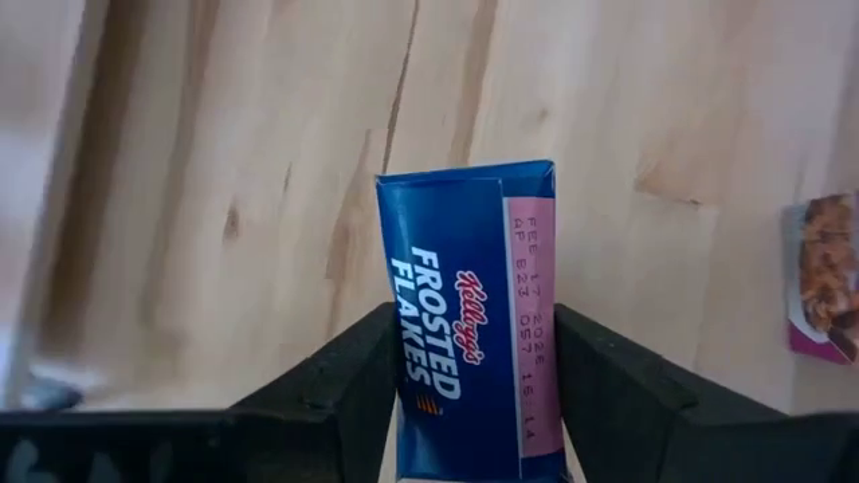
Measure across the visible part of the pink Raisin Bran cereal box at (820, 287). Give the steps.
Real span ≈ 7.1 cm
Endpoints: (820, 199), (820, 357)
Span in pixels = 357 - 199 = 158 px
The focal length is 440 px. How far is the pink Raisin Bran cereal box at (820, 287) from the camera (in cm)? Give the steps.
Depth = focal length * real span / span in pixels = 440 * 7.1 / 158 = 19.8 cm
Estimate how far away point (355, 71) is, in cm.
24.5
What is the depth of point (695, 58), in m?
0.23
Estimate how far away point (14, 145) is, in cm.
21.5
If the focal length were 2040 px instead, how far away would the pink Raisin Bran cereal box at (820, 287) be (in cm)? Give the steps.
Depth = focal length * real span / span in pixels = 2040 * 7.1 / 158 = 91.7 cm
